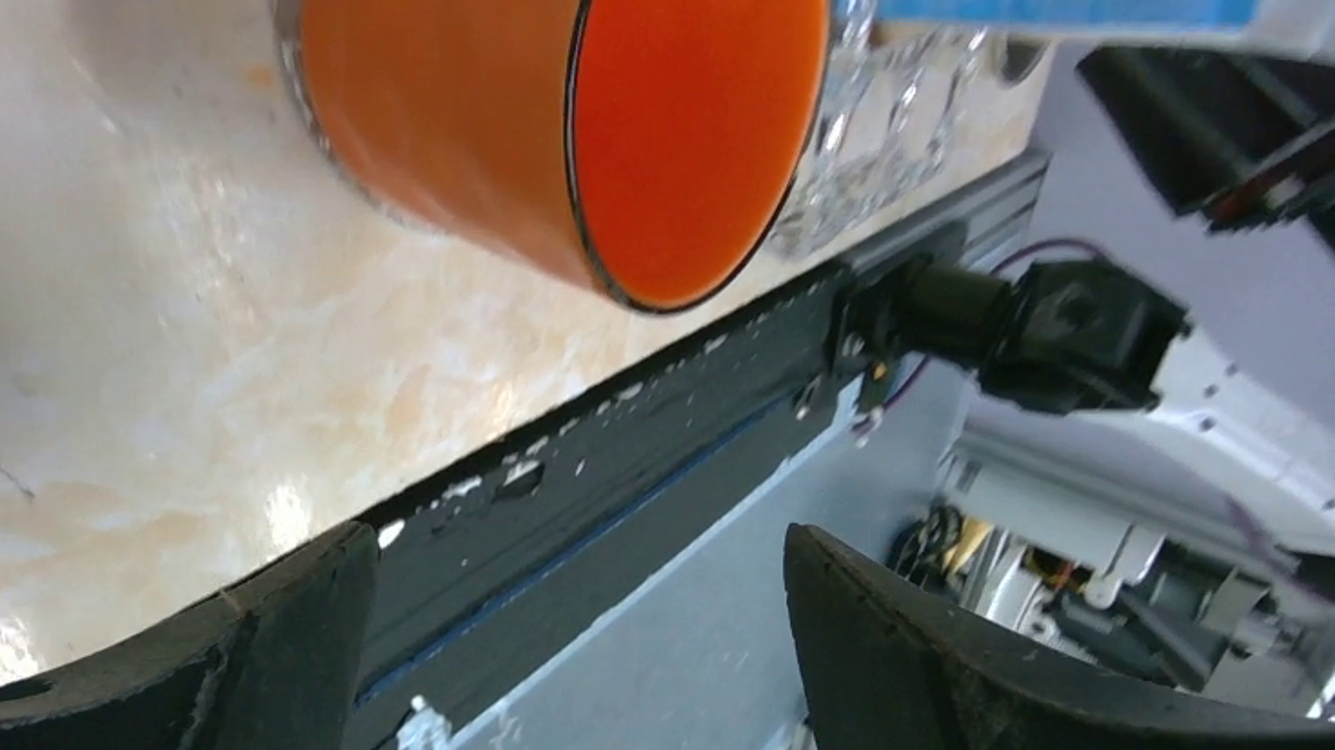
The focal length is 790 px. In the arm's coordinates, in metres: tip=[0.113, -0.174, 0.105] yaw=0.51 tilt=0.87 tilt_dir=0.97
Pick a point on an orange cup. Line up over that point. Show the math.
Orange cup: pixel (647, 164)
Where the gripper would land: (302, 377)
Offset right in the image ≈ 0.066 m
Offset up in the image ≈ 0.053 m
Image right, in the arm's axes = (cos(yaw), sin(yaw)) = (cos(0.51), sin(0.51)) = (0.873, 0.488)
Image up, in the arm's axes = (-sin(yaw), cos(yaw)) = (-0.488, 0.873)
Move = offset right × image right + offset up × image up = 0.066 × (0.873, 0.488) + 0.053 × (-0.488, 0.873) = (0.032, 0.078) m
Goal = tip + move = (0.113, -0.174) + (0.032, 0.078) = (0.145, -0.096) m
Distance to move = √(0.032² + 0.078²) = 0.084 m
Lined up before moving (within 0.02 m)? 0.084 ≥ 0.02, so no
